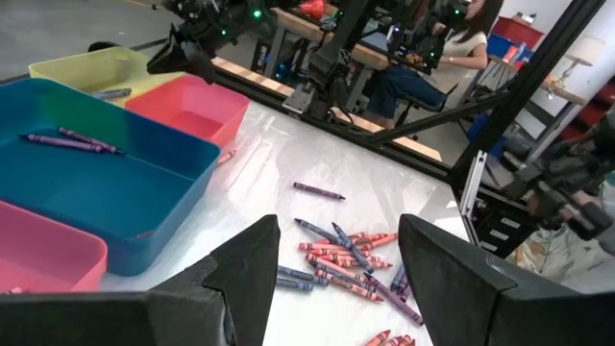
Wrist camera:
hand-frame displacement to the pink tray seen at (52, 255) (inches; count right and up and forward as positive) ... -9.4, -4.1, 5.3
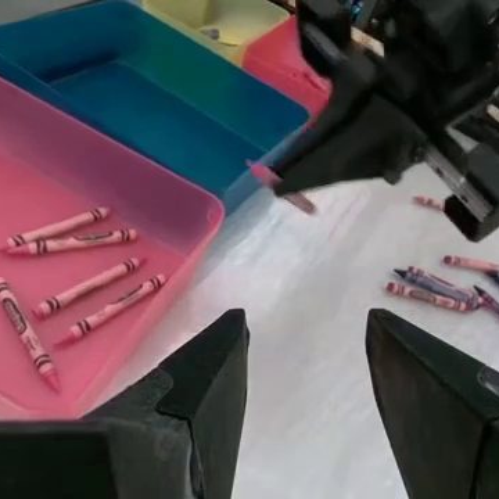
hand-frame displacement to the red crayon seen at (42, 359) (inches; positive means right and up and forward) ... -5.8, -3.8, 5.3
